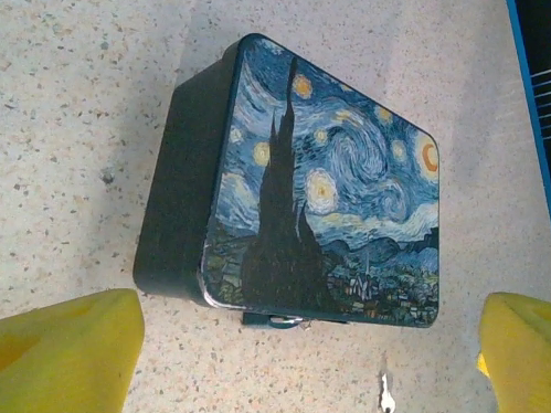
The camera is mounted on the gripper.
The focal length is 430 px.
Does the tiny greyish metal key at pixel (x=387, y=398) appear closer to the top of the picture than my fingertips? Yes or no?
No.

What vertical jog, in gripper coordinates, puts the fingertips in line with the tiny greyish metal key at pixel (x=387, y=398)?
Down 24.7 cm.

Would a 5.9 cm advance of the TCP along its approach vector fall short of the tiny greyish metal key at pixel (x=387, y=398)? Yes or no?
Yes.

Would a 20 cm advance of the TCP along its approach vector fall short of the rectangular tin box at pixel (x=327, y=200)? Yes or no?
No.

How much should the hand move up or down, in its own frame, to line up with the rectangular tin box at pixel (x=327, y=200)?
Down 4.8 cm.

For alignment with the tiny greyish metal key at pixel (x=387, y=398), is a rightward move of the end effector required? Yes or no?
Yes.

